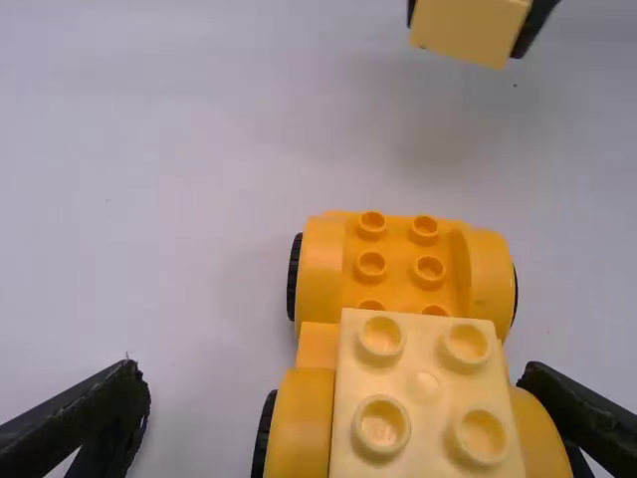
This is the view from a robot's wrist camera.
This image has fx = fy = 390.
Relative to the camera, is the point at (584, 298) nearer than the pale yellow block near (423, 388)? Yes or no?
No.
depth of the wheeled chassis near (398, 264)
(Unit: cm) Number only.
11.0
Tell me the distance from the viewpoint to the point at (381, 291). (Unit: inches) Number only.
4.1
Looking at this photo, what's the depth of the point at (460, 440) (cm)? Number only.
6.4
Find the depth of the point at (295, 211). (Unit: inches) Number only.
6.0
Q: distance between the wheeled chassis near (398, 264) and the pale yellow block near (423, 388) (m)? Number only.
0.044
